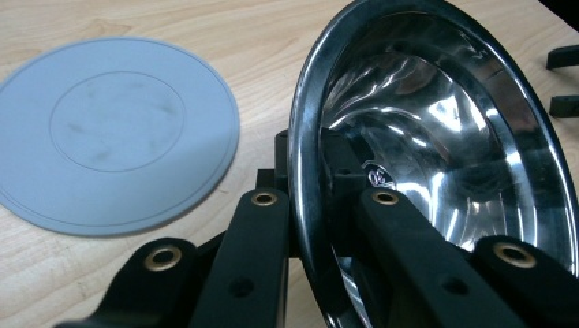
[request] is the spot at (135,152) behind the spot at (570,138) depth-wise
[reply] no
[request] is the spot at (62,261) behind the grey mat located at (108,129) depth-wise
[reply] no
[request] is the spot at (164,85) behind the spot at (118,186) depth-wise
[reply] yes
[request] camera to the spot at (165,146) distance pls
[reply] 0.205 m
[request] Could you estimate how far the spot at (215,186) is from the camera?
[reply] 0.202 m
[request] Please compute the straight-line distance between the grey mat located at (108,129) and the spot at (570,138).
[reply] 0.438 m
